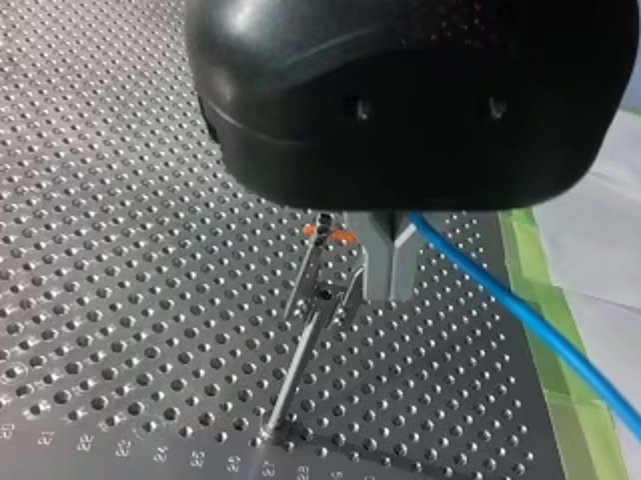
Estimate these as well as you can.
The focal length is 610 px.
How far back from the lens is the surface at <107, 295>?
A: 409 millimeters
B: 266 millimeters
A
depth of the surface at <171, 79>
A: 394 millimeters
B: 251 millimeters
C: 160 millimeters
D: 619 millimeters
D
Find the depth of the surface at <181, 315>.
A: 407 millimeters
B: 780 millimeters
A
